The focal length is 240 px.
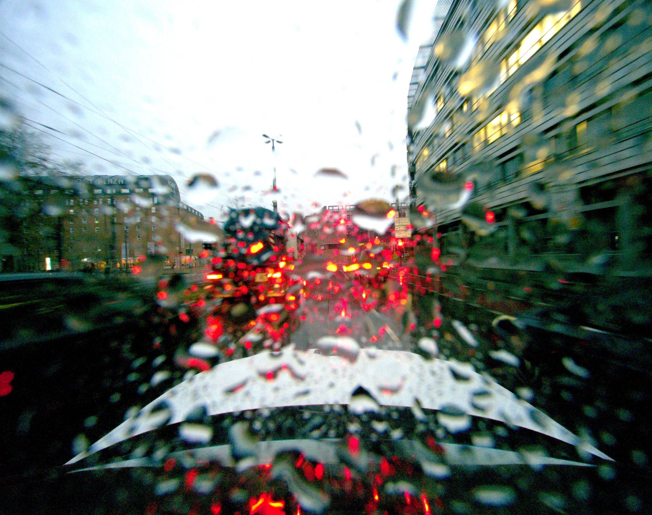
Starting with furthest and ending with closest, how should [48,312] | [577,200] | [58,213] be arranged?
[58,213], [577,200], [48,312]

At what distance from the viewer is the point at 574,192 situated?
1046 cm

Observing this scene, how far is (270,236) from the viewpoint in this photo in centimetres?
907

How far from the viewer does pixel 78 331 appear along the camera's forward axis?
2.15m

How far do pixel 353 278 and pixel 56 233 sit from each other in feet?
146

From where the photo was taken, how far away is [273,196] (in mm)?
9038

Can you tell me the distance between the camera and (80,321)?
225 centimetres

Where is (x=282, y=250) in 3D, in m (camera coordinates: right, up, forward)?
(-1.81, 0.21, 9.27)

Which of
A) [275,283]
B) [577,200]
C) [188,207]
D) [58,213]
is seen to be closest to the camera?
[275,283]

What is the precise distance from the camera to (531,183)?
10952mm

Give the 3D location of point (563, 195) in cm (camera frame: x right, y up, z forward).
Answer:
(1000, 258, 1050)

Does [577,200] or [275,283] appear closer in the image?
[275,283]

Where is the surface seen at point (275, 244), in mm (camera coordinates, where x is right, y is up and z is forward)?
(-2099, 441, 9300)

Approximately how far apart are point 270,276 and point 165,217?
81.6m

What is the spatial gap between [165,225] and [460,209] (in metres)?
80.6

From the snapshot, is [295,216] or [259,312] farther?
[295,216]

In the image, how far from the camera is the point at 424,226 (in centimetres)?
3441

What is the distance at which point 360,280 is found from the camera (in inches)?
576

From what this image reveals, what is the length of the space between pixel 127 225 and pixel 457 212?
290 feet

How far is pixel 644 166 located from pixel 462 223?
12.9 m

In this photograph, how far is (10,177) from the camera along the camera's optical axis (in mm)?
4579

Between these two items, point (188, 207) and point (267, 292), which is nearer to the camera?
point (267, 292)

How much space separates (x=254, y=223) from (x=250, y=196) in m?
1.04
